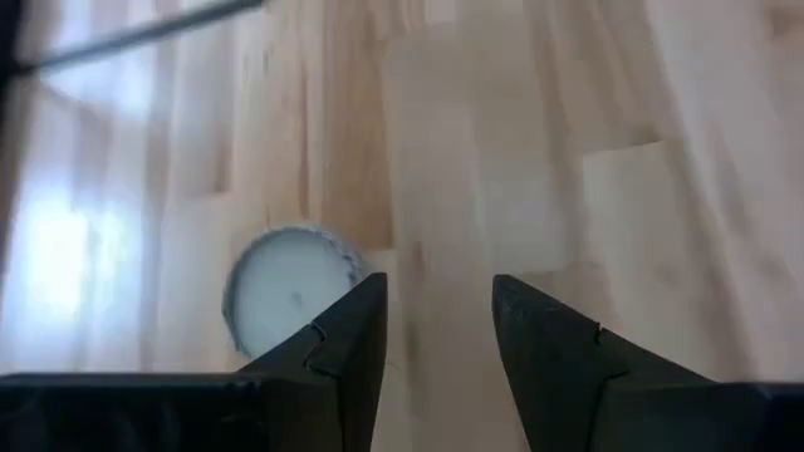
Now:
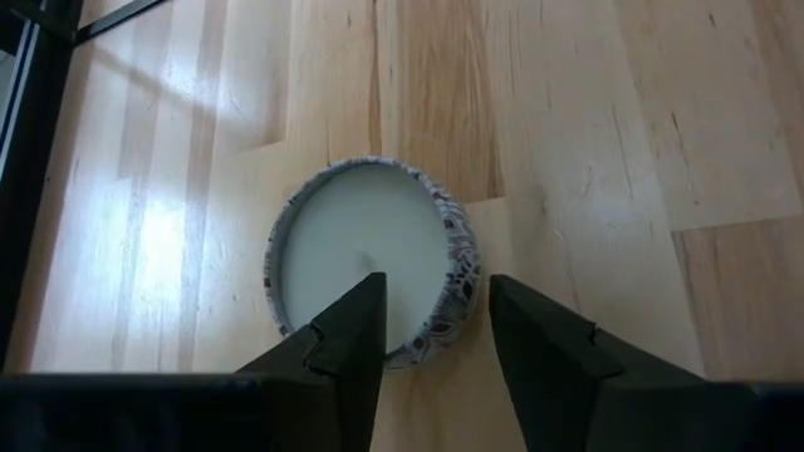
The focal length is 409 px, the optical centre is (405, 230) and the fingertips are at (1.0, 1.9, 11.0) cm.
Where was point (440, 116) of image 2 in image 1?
[352, 180]
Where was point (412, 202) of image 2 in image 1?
[329, 263]
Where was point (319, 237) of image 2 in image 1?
[265, 285]
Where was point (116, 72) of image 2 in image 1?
[63, 109]
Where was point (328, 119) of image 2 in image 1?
[267, 177]
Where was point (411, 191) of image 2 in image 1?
[329, 255]
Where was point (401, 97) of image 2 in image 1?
[324, 164]
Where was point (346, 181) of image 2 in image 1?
[283, 242]
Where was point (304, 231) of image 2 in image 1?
[251, 277]
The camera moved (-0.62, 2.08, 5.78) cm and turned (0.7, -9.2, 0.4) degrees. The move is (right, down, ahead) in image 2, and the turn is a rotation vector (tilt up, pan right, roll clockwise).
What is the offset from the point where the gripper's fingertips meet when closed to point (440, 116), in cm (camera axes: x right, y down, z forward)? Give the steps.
Match in image 1: (352, 180)
Lens distortion: small
With the camera's turn undone = (352, 180) rotated by (-0.7, 9.2, -0.4) degrees = (418, 186)
Shift in y = 186 - 116 = 70 px
Pixels from centre = 186 - 230 = -44 px
Depth = (focal length · move down - pixels from centre · move ahead) / shift = (409 · 2.08 - (-44) · 5.78) / 70 = (850.72 - (-254.32)) / 70 = 1105.04 / 70 = 15.8 cm
Right of the camera = (x - centre x) · depth / focal length = (440 - 405) · 15.8 / 409 = 1.4 cm
Down from the camera = (y - centre y) · depth / focal length = (116 - 230) · 15.8 / 409 = -4.4 cm
Offset = (right, down, depth) - fingertips = (1.4, -4.4, 15.8) - (1.0, 1.9, 11.0) = (0.4, -6.3, 4.8) cm
Between the fingers? no
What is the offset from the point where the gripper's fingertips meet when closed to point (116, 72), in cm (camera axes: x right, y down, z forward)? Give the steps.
Match in image 1: (63, 109)
Lens distortion: small
With the camera's turn undone = (63, 109) rotated by (-0.7, 9.2, -0.4) degrees = (162, 129)
Shift in y = 129 - 72 = 57 px
Pixels from centre = 129 - 230 = -101 px
Depth = (focal length · move down - pixels from centre · move ahead) / shift = (409 · 2.08 - (-101) · 5.78) / 57 = (850.72 - (-583.78)) / 57 = 1434.5 / 57 = 25.2 cm
Right of the camera ≈ -18.0 cm
Down from the camera ≈ -9.9 cm
Offset = (right, down, depth) - fingertips = (-18.0, -9.9, 25.2) - (1.0, 1.9, 11.0) = (-19.0, -11.8, 14.2) cm
Between the fingers? no
